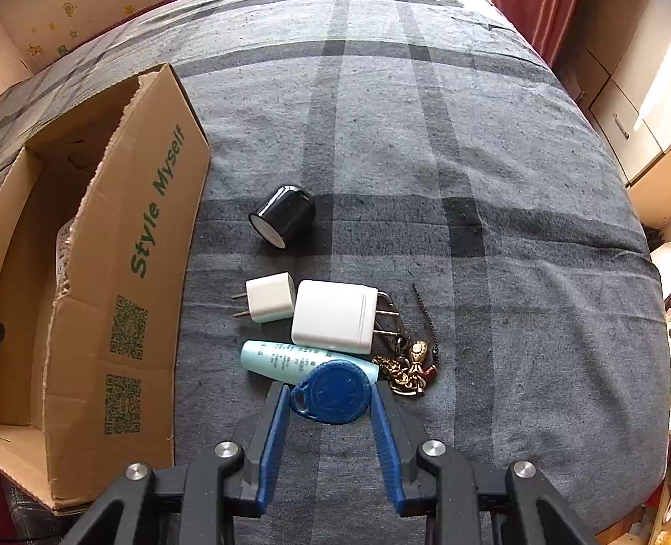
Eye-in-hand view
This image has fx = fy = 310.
the surface at <321, 532> depth (millimeters):
146
distance from the surface at <566, 368> to the surface at <390, 371> (millimeters):
139
measured distance the surface at <558, 229> to the surface at <336, 518> (millimeters):
289
